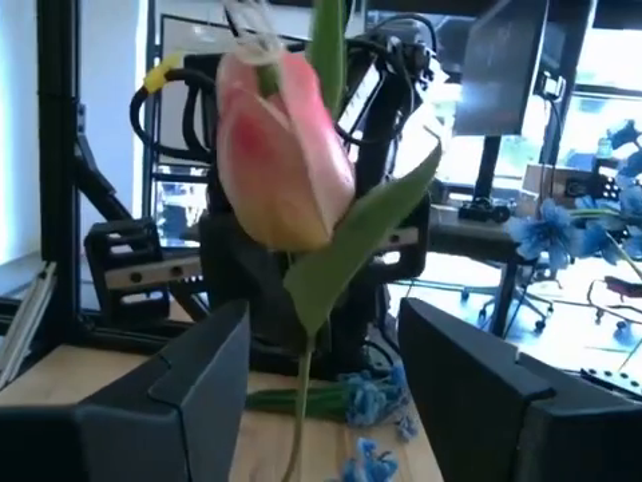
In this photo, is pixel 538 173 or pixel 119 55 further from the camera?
pixel 119 55

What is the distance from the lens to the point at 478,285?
11.100 ft

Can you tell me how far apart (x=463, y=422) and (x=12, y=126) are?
3.640 m

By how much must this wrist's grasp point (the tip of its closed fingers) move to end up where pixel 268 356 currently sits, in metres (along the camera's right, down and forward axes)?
(-0.068, 0.124, 0.421)

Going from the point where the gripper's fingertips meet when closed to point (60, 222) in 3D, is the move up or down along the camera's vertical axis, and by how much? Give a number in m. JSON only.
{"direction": "up", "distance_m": 0.040}

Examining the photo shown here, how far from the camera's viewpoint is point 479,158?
49.69 inches

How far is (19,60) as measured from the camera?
280.3cm

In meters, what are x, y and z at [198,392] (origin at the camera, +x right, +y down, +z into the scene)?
(-0.019, 0.023, 0.064)

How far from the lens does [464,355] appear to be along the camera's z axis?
0.249ft

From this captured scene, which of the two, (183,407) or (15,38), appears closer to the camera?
(183,407)

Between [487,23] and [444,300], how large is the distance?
99.09 inches

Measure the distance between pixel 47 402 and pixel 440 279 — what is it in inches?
129.70

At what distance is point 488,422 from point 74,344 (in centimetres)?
57.6

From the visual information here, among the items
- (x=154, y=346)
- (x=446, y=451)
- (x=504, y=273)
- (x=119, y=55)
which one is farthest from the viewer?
(x=119, y=55)

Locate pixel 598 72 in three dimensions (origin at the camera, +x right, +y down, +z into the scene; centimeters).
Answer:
(202.6, -123.3, 331.9)

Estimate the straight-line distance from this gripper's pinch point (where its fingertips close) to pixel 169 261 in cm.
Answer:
14.4

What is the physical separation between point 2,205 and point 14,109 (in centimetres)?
68.2

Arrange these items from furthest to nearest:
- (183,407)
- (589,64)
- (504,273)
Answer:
1. (589,64)
2. (504,273)
3. (183,407)

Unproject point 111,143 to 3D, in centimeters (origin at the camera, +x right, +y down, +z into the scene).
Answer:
(-155.7, -72.1, 310.8)

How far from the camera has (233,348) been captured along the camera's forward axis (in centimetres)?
8.3

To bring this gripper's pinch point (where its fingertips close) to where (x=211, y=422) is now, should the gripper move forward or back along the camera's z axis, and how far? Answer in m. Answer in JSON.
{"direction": "back", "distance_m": 0.038}

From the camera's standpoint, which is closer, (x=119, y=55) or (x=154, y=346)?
(x=154, y=346)

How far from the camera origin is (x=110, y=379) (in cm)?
46.6

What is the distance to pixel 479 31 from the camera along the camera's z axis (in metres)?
1.145

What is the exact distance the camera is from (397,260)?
0.890 ft

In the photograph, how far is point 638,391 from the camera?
0.567 meters

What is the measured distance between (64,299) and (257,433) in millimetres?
292
